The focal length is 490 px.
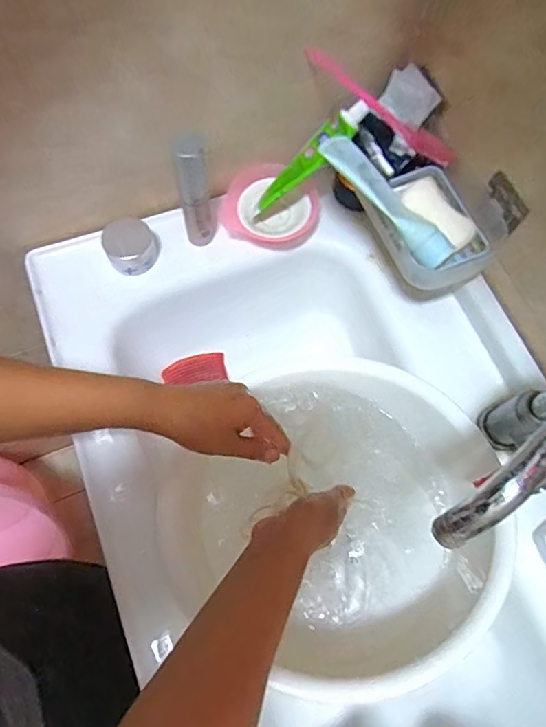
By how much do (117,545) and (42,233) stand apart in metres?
0.37

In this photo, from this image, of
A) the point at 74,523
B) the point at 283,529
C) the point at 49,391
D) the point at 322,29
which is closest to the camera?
the point at 49,391

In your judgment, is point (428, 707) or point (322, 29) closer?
point (322, 29)

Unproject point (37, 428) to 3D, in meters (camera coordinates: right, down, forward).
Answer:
(-0.177, 0.049, 0.365)

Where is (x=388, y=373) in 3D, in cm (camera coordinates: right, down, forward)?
(14.0, 1.2, 59.2)

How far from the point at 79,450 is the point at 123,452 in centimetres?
4.4

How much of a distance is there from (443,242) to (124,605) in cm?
47.4

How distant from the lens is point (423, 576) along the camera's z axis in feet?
1.75

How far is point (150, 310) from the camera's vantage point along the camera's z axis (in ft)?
1.99

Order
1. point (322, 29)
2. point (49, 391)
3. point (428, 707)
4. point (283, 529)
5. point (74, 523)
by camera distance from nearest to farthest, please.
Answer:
point (49, 391) < point (283, 529) < point (322, 29) < point (428, 707) < point (74, 523)

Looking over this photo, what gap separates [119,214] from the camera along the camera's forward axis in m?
0.60

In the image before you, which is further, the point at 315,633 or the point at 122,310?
the point at 122,310

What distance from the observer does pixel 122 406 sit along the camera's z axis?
38.5 cm

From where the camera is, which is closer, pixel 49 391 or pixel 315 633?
pixel 49 391

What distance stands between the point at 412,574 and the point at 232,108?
1.798 ft

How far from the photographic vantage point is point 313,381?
1.984 feet

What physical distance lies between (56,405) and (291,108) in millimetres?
414

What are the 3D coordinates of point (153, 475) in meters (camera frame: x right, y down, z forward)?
(-0.131, 0.123, 0.529)

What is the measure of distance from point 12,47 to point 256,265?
12.79 inches

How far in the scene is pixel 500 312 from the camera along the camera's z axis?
1.842ft

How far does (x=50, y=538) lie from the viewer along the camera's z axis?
45.76 inches

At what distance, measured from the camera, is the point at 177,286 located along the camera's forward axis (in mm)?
607

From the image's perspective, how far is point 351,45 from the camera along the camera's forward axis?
51.5cm
